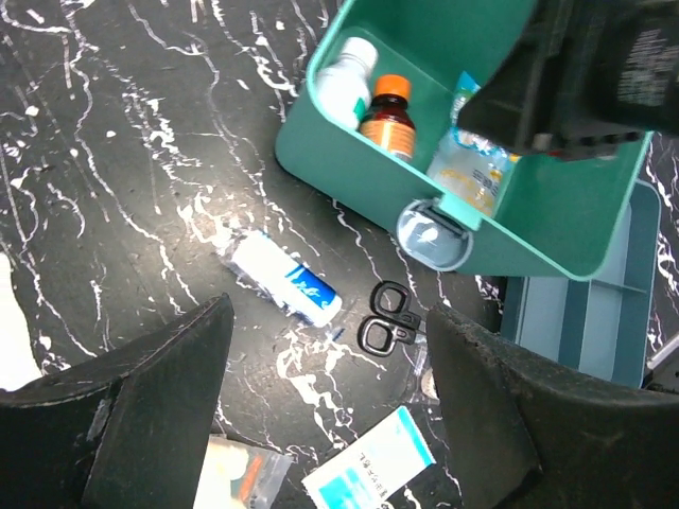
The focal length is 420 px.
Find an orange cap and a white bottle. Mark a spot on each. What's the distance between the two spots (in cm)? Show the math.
Orange cap: at (389, 84), depth ≈ 31.5 cm
White bottle: at (343, 90), depth ≈ 29.3 cm
Difference in the image plane ≈ 3.9 cm
Depth difference = 31.5 - 29.3 = 2.2 cm
Total distance = √(difference in the image plane² + depth difference²) = √(3.9² + 2.2²) = 4.5 cm
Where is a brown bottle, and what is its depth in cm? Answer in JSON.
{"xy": [387, 124], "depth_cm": 30.3}
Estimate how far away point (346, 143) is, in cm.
22.1
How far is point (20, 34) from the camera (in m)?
0.273
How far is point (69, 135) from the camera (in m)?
0.279
